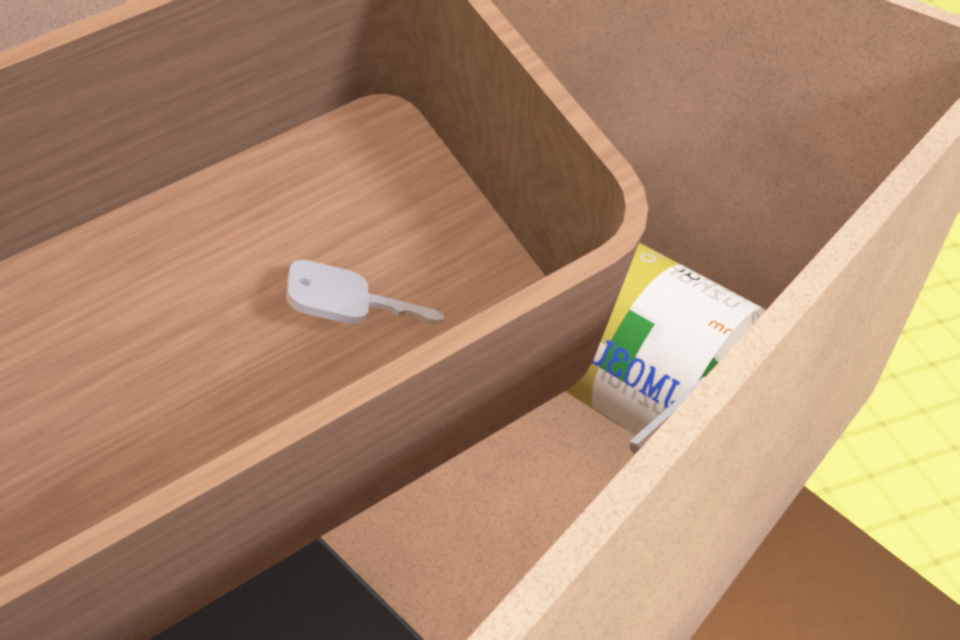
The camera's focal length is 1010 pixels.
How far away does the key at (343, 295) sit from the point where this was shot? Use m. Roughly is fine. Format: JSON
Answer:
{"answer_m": 0.32}
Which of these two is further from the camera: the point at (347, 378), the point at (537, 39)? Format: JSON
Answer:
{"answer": "point at (537, 39)"}
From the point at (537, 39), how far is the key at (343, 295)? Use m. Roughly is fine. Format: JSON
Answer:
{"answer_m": 0.19}
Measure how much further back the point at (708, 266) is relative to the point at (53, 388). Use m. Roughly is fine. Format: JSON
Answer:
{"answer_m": 0.14}
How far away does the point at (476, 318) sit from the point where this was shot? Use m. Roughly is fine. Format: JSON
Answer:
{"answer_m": 0.24}
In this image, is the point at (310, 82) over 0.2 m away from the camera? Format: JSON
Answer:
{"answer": true}
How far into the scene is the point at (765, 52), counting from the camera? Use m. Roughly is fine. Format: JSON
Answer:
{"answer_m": 0.37}
